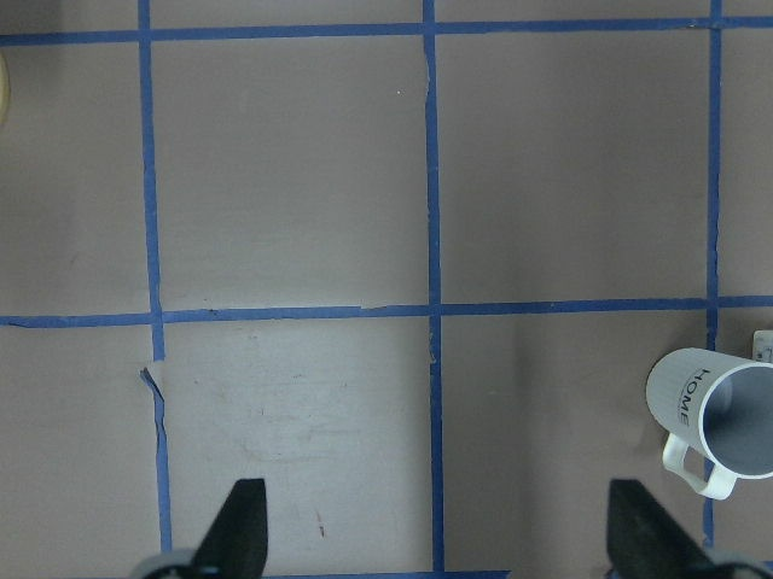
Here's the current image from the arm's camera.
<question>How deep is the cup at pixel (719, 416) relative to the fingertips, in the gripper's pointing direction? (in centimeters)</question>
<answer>31.5 centimeters</answer>
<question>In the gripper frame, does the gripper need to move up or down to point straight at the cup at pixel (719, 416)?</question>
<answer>down</answer>
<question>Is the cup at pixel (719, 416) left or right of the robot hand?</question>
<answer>right</answer>
